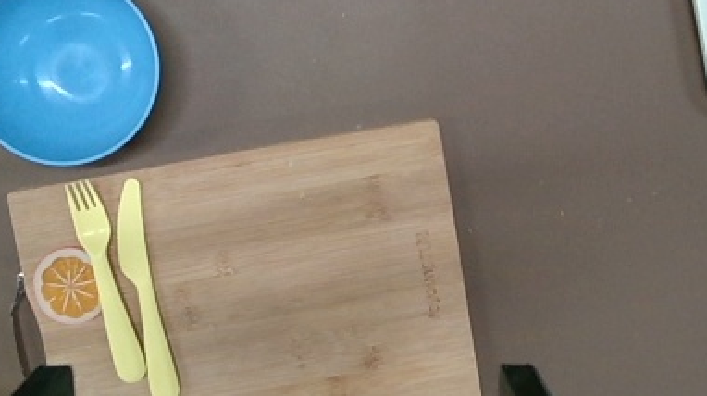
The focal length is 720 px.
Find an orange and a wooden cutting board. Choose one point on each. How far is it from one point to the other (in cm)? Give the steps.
Orange: pixel (62, 285), depth ≈ 53.6 cm
Wooden cutting board: pixel (304, 258), depth ≈ 54.6 cm
Offset across the image ≈ 18.2 cm
Depth offset = 54.6 - 53.6 = 1.0 cm
Total distance = √(offset across the image² + depth offset²) = √(18.2² + 1.0²) = 18.2 cm
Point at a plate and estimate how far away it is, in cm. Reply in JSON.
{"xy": [58, 50], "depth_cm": 52.9}
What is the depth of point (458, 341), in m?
0.56
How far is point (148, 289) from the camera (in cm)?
53.9
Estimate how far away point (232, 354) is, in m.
0.55
